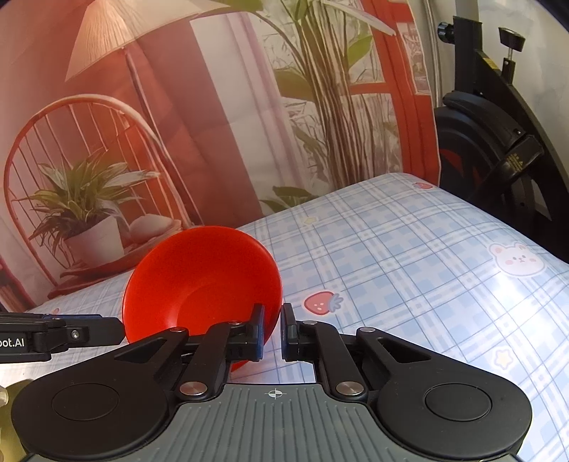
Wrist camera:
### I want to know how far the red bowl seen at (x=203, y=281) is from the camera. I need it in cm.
19.9 centimetres

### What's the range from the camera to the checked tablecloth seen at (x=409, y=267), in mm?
212 millimetres

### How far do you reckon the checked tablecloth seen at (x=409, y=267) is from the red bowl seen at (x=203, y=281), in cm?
17.4 centimetres

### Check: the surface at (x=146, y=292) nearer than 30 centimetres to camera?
yes

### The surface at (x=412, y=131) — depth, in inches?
17.0 inches

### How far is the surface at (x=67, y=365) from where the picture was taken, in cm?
23.6 centimetres

